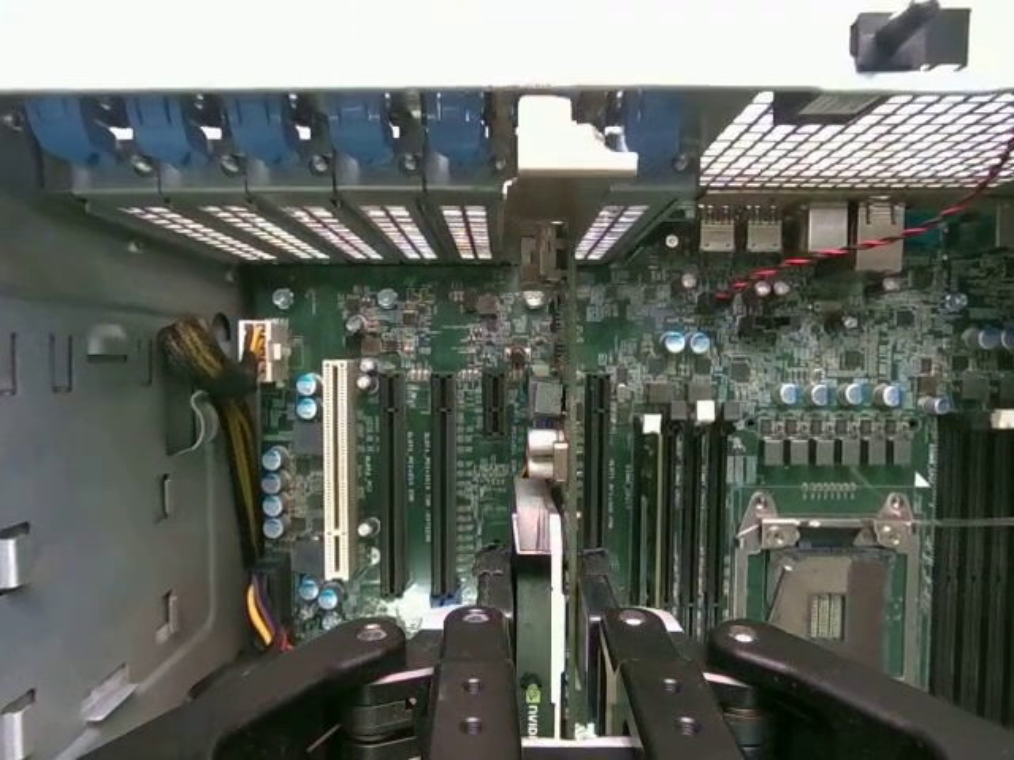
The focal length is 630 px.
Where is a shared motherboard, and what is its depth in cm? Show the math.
Position in the image: (762, 434)
Opposite edges: (264, 447), (1000, 456)
Span in pixels = √((1000 - 264)² + (456 - 447)²) = 736 px
True span ≈ 29.6 cm
Depth = focal length × true span / span in pixels = 630 × 29.6 / 736 = 25.3 cm
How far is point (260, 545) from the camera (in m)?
0.250
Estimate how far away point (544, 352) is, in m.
0.251
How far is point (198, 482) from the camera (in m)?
0.218
